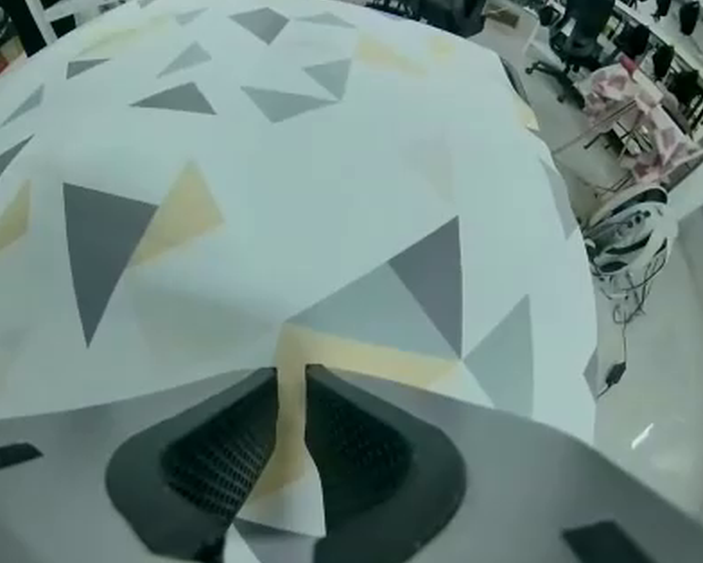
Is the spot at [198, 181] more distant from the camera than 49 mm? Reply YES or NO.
YES
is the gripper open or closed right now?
It's slightly open, with a narrow gap between the two fingertips.
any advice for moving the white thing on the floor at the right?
Gather up its loose cables first so they don't snag or drag when you lift it.
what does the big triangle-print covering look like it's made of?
It looks like fabric or a similar soft sheet material.
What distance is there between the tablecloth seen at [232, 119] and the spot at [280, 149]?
around 39 mm
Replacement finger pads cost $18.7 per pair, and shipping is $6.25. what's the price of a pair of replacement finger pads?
A pair of replacement finger pads costs $18.7.
